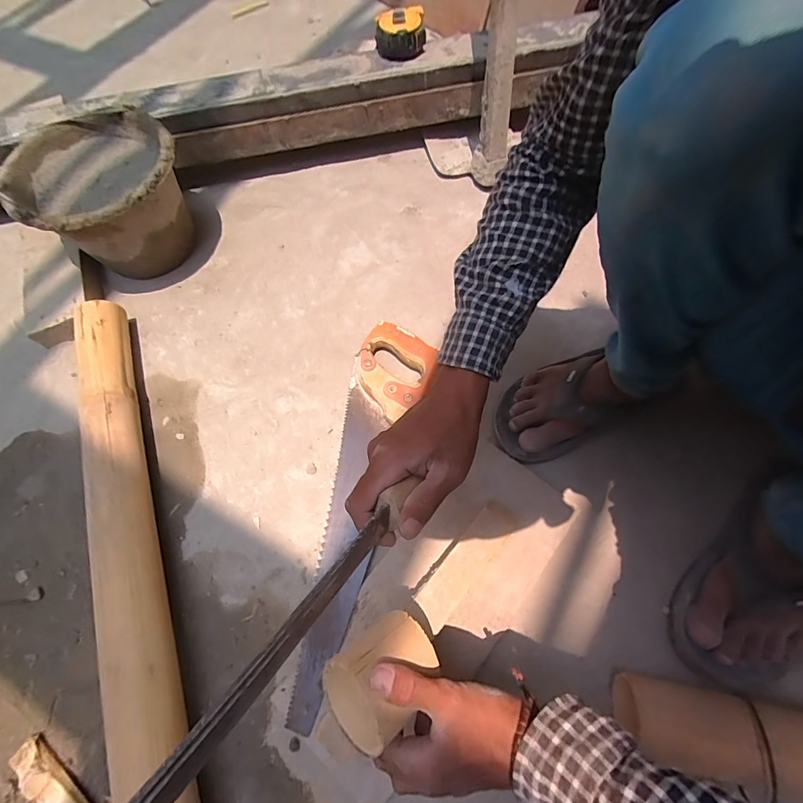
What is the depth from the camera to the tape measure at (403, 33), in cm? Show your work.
Edge pixels: (401, 7), (400, 61)
Physical span across the line of sight ~ 9.2 cm
Span in pixels = sqrt((401 - 400)**2 + (61 - 7)**2) = 54 px
Focal length ~ 400 px
Distance from the camera = focal length * physical span / span in pixels = 400 * 9.2 / 54 = 68.1 cm
